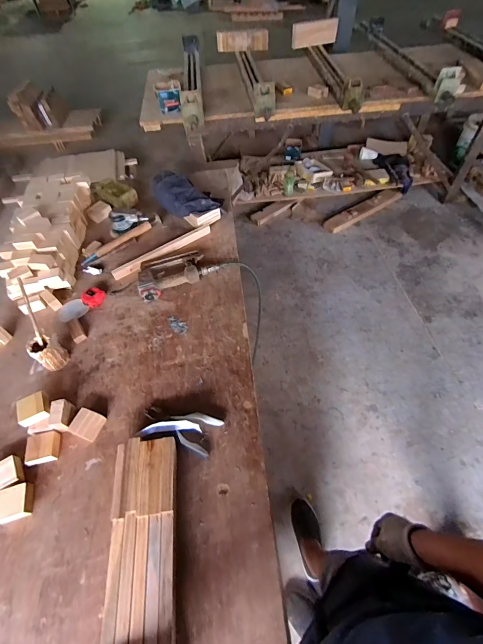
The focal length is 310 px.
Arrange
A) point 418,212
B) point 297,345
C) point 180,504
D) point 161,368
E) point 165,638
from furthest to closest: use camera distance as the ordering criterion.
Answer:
point 418,212
point 297,345
point 161,368
point 180,504
point 165,638

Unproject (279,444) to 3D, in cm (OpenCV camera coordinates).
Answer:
(18.0, 57.6, 143.6)

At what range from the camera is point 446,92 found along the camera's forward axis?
1379 mm

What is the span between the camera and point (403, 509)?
1246mm

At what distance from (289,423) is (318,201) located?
1536mm

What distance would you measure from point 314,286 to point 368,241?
500 mm

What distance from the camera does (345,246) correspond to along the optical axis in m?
2.026

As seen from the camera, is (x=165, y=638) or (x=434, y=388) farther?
(x=434, y=388)

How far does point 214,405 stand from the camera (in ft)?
2.558

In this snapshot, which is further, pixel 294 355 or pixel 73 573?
pixel 294 355

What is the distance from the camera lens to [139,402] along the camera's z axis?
800 mm

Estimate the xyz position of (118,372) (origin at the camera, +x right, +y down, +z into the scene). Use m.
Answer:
(-0.343, 0.140, 0.852)

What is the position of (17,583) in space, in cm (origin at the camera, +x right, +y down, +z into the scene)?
(-44.8, 52.2, 61.2)

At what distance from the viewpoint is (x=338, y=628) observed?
0.374 meters

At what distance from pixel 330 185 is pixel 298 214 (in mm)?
274

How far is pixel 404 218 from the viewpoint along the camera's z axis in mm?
2045

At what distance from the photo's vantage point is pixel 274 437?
1.452 m

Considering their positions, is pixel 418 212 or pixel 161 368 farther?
pixel 418 212

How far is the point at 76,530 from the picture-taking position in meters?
0.657

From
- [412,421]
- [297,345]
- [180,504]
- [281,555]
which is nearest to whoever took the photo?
[180,504]

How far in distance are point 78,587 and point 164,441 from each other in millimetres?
308

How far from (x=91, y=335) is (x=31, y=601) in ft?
1.962

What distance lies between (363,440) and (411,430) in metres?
0.230
